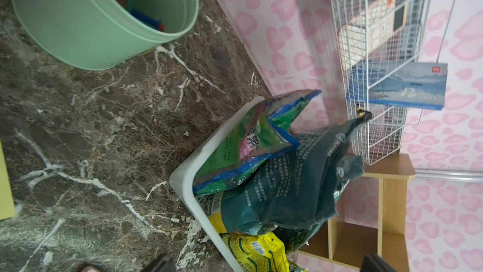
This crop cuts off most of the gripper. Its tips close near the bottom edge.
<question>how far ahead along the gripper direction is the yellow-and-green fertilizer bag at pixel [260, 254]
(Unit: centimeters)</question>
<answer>17.3 cm</answer>
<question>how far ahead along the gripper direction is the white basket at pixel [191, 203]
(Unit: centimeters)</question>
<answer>14.3 cm</answer>
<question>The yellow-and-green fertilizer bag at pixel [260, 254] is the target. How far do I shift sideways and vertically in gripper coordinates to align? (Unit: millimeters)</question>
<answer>left by 15 mm and down by 222 mm</answer>
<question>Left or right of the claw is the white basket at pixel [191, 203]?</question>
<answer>left</answer>
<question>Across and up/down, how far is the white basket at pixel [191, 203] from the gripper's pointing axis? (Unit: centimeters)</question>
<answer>left by 10.2 cm and down by 8.7 cm</answer>
